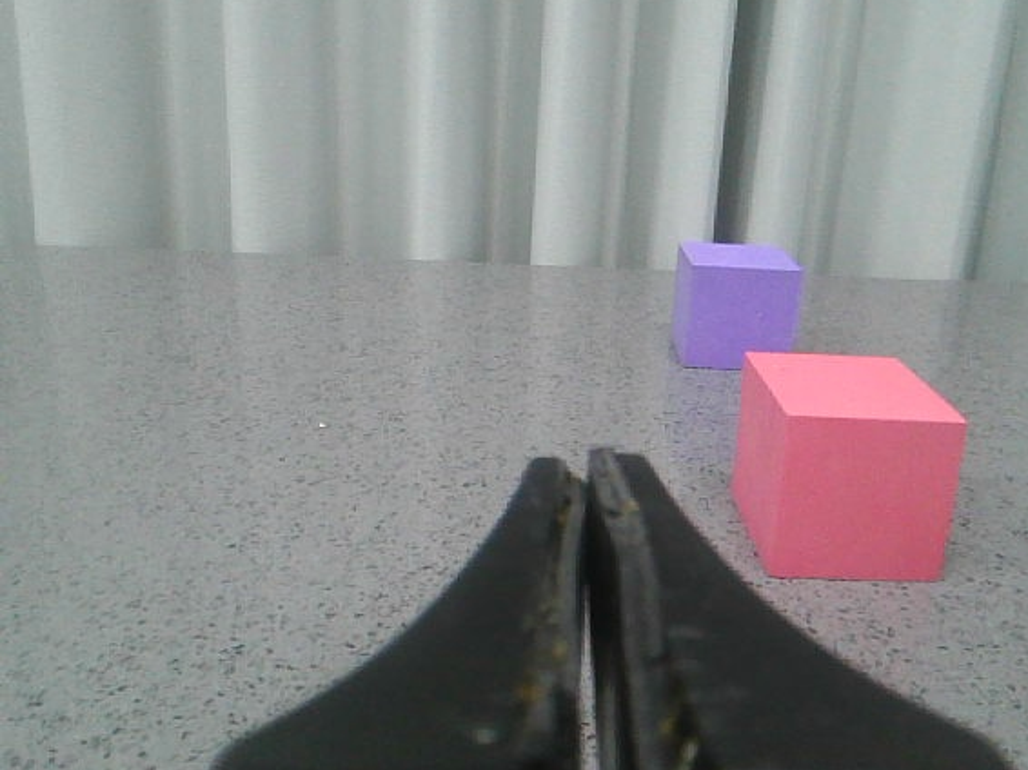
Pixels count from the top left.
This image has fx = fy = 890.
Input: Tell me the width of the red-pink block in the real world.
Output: About 0.080m
